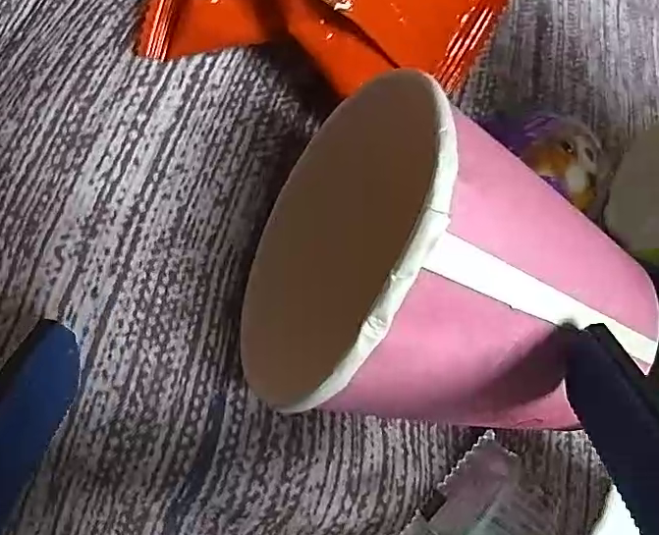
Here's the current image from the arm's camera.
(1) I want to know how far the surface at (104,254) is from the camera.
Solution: 136 mm, roughly.
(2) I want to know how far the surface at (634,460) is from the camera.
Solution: 84 mm, roughly.
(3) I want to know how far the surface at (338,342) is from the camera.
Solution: 102 mm, roughly.
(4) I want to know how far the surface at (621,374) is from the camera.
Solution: 93 mm, roughly.
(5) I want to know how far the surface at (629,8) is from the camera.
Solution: 245 mm, roughly.
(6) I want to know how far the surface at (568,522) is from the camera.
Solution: 174 mm, roughly.
